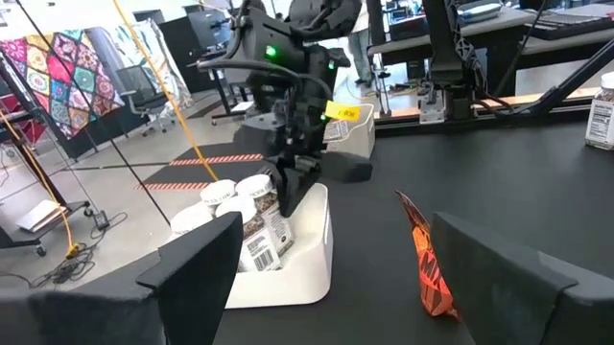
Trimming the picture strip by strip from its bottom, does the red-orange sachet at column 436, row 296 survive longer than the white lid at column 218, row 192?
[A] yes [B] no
[B] no

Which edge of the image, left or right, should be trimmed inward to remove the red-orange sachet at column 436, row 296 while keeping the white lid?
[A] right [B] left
[A] right

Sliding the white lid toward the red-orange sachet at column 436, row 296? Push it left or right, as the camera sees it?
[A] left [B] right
[B] right

